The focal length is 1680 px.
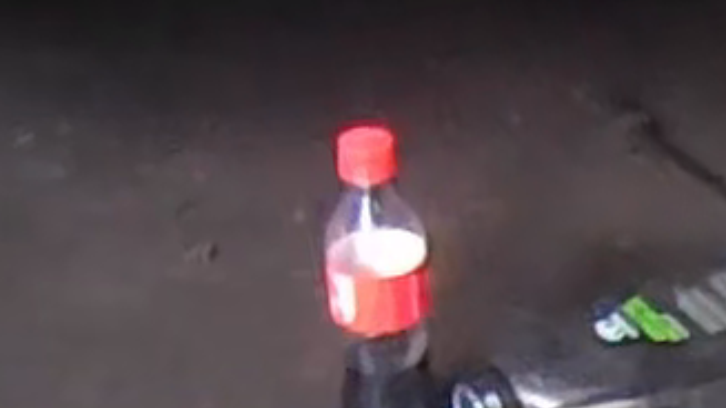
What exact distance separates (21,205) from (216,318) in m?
0.231

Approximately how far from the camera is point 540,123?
1.234 meters

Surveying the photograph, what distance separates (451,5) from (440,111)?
344 mm

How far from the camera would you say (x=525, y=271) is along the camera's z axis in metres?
1.145

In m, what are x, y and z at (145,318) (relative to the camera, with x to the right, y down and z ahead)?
(-0.145, 0.076, 1.115)

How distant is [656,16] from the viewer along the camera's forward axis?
4.974ft

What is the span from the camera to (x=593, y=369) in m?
0.914

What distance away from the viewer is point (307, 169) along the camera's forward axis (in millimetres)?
1226

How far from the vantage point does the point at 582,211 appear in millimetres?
1187

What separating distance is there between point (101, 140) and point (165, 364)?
1.025ft

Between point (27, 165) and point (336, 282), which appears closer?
point (336, 282)

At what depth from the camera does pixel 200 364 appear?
3.534ft

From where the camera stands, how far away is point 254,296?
1.127 meters

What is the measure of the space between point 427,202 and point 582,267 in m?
0.132

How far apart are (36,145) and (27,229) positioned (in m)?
0.128

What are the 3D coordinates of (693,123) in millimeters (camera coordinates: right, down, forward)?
(244, -60, 1256)

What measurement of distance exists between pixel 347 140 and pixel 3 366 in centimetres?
33.4

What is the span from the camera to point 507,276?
1.143 m

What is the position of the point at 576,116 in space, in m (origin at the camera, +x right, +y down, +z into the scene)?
(0.153, -0.063, 1.222)
